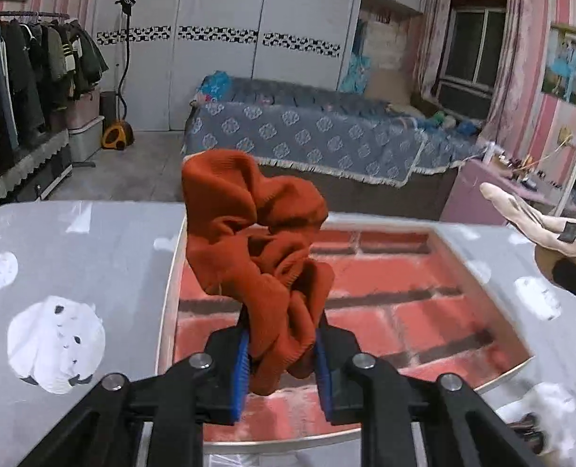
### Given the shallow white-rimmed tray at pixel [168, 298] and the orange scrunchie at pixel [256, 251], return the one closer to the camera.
the orange scrunchie

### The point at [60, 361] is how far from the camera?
around 0.163m

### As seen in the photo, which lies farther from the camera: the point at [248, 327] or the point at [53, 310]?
the point at [53, 310]

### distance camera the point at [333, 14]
around 2.609m

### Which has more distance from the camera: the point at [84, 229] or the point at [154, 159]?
the point at [154, 159]

